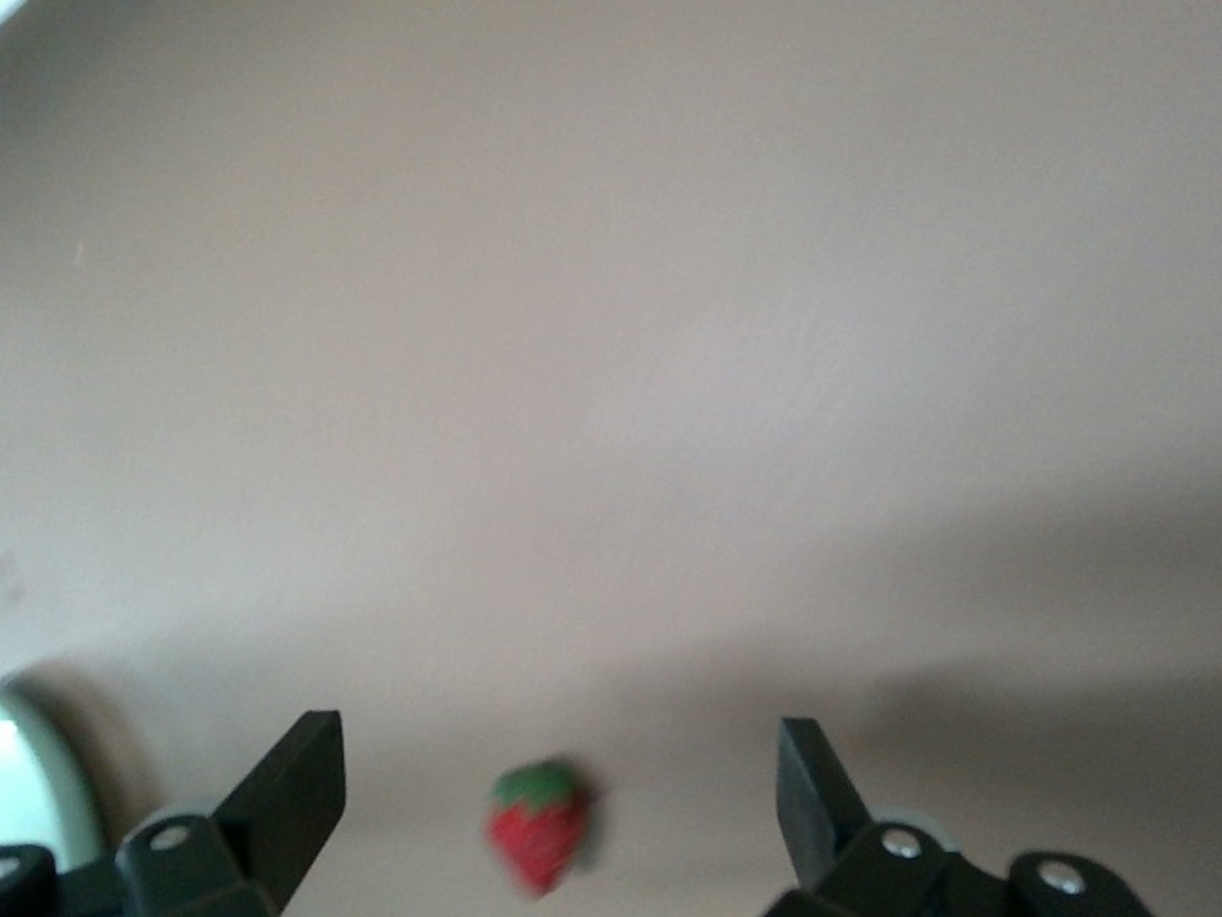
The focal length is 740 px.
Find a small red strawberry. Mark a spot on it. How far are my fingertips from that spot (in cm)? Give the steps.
Where the fingertips would meet: at (567, 730), depth ~ 16.4 cm
Small red strawberry: at (541, 801), depth ~ 23.6 cm
Forward = object depth - fingertip depth = 23.6 - 16.4 = 7.2 cm
Right of the fingertips ~ -1.3 cm
Down from the fingertips ~ 4.9 cm
Distance = sqrt(forward**2 + right**2 + down**2) = sqrt(7.2**2 + (-1.3)**2 + 4.9**2) = 8.8 cm
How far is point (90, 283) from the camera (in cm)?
34.9
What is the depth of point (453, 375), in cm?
26.2
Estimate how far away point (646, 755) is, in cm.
23.8
